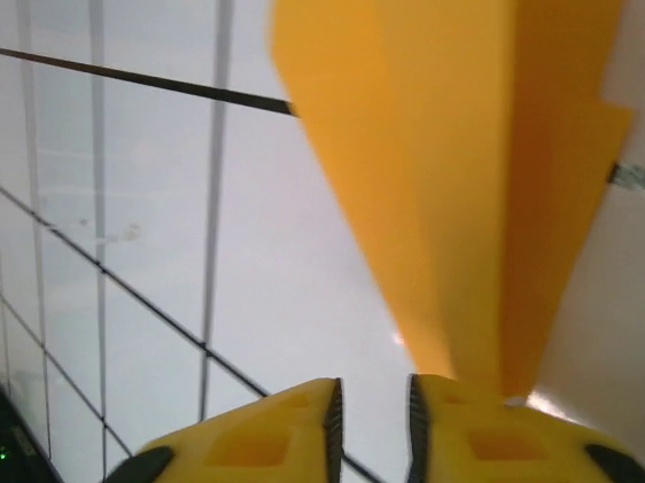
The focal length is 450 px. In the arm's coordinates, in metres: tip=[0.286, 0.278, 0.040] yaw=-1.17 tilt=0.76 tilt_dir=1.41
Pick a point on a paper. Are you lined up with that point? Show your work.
Paper: pixel (459, 125)
Where the gripper would land, going straight down: (436, 365)
Gap right in the image ≈ 0.009 m
Gap up in the image ≈ 0.056 m
Image right, in the arm's axes = (cos(yaw), sin(yaw)) = (cos(-1.17), sin(-1.17)) = (0.390, -0.921)
Image up, in the arm's axes = (-sin(yaw), cos(yaw)) = (0.921, 0.390)
Move = gap right × image right + gap up × image up = 0.009 × (0.390, -0.921) + 0.056 × (0.921, 0.390) = (0.055, 0.014) m
Goal = tip + move = (0.286, 0.278) + (0.055, 0.014) = (0.341, 0.292) m
Length of the move = √(0.055² + 0.014²) = 0.057 m
Lined up (within 0.02 m)? 0.057 ≥ 0.02, so no
